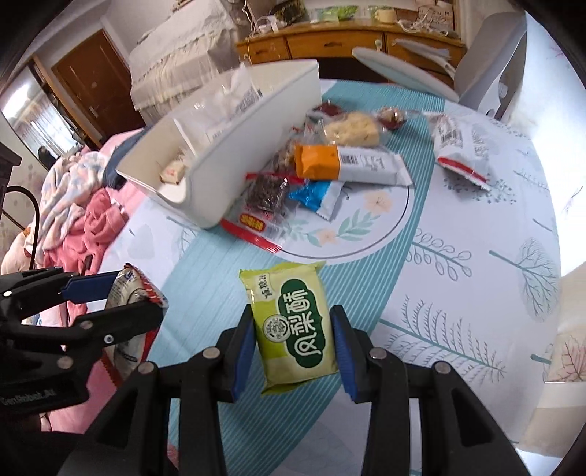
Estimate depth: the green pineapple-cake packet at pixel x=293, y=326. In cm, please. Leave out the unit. 10.5
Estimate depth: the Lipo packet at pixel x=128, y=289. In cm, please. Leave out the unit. 11.1
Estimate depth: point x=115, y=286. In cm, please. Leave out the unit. 11.6
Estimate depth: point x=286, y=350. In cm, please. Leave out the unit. 10.0
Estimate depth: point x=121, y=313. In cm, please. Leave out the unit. 8.6
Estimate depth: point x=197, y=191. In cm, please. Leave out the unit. 20.7
